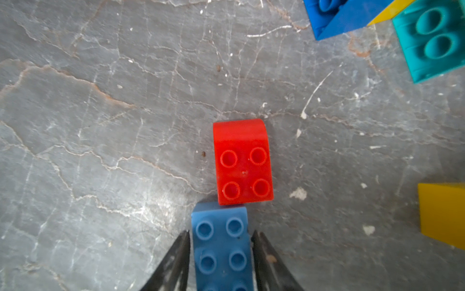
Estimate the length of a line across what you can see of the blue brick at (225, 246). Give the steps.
Actual span ≈ 2.9 cm
Endpoints: (193, 249), (250, 244)
Span in the image = sqrt((250 - 193)^2 + (249 - 244)^2) = 57 px
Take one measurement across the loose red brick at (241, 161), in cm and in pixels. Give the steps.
Actual span ≈ 3.0 cm
Endpoints: (215, 164), (270, 159)
Span in the image = sqrt((270 - 215)^2 + (164 - 159)^2) = 55 px
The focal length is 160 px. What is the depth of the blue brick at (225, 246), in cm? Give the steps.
Depth = focal length * actual span / span in the image = 160 * 2.9 / 57 = 8.1 cm
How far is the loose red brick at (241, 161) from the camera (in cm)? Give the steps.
Depth = focal length * actual span / span in the image = 160 * 3.0 / 55 = 8.7 cm
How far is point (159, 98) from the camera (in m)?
0.113
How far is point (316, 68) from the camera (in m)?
0.114
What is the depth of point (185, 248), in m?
0.086
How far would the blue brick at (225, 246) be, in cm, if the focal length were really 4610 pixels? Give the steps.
Depth = focal length * actual span / span in the image = 4610 * 2.9 / 57 = 234.5 cm
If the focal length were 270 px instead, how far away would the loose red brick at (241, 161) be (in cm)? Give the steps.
Depth = focal length * actual span / span in the image = 270 * 3.0 / 55 = 14.7 cm
